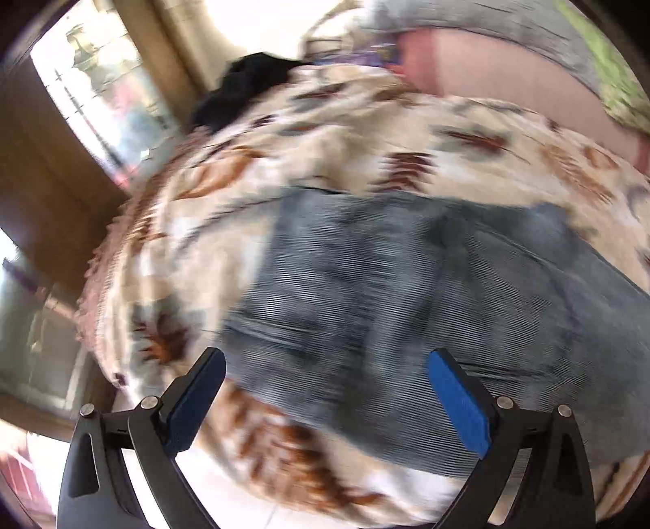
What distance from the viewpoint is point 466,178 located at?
0.24 m

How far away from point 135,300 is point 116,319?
0.05 metres

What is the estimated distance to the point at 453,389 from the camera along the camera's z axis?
0.08 m

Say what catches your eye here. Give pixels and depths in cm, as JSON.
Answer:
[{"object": "pants", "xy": [386, 301], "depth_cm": 14.2}]

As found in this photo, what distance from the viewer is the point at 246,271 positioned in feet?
0.76

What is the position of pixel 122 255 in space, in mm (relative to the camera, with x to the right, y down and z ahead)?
(-313, -38, 292)

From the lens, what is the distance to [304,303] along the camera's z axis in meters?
0.17

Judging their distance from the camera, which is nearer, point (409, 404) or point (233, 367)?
point (409, 404)

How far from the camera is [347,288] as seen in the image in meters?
0.16

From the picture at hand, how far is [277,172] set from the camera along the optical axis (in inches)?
11.52

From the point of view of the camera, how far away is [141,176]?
708 mm

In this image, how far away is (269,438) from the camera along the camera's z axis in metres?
0.15

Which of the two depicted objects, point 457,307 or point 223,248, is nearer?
point 457,307

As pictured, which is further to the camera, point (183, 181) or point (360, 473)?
point (183, 181)

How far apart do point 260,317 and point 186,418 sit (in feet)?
0.35

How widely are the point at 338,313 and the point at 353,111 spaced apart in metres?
0.36

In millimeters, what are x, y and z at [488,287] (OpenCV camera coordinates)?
(105, 5, 135)

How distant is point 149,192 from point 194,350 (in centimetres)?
37.7
